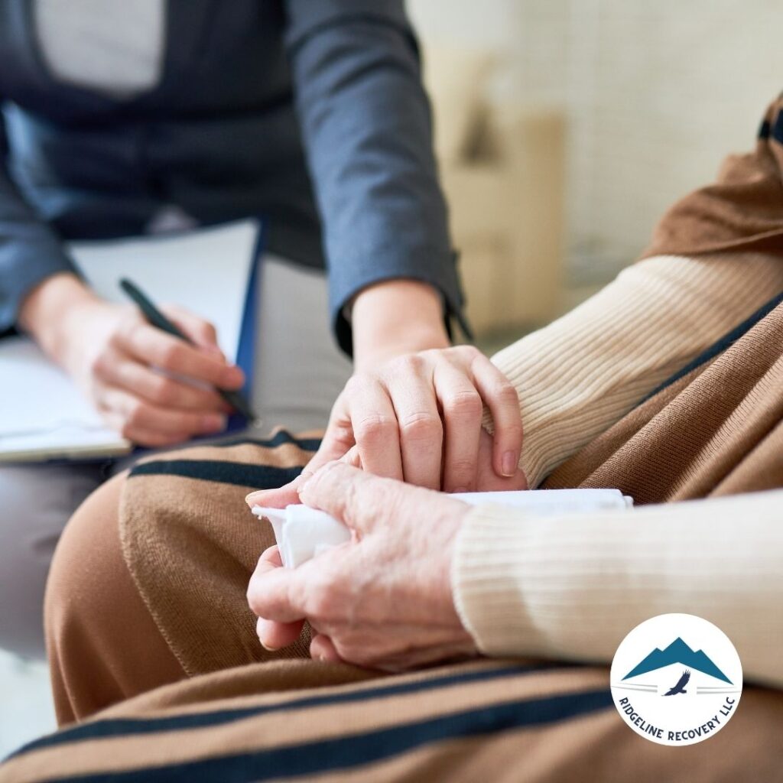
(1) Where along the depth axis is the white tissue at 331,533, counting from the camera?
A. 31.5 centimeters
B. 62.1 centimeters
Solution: B. 62.1 centimeters
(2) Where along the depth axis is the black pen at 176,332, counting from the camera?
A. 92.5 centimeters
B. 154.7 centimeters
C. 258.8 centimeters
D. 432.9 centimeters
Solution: A. 92.5 centimeters
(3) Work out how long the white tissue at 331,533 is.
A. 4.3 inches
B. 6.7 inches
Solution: B. 6.7 inches
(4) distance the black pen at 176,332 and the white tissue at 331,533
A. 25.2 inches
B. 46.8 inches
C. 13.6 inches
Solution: C. 13.6 inches
